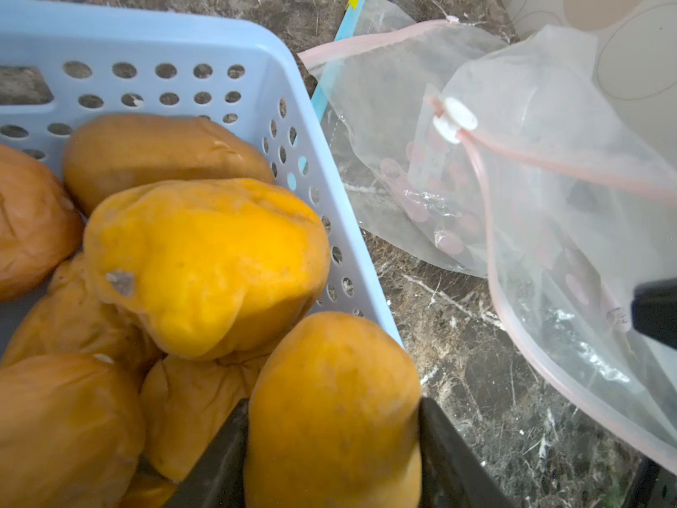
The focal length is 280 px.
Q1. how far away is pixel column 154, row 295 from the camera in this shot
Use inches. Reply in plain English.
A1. I'd say 3.0 inches.

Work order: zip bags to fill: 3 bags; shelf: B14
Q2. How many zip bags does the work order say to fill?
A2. 3 bags

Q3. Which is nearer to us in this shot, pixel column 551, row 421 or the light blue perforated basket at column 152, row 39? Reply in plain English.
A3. the light blue perforated basket at column 152, row 39

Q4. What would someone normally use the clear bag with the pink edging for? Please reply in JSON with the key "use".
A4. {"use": "storing things and keeping them sealed inside"}

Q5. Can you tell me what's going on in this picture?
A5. A dark gripper holds a rounded yellow-orange object beside a light blue basket of similar lumpy orange and brown items, with a clear zip bag lying on a dark marbled surface.

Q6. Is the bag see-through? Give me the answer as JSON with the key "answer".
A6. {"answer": "yes"}

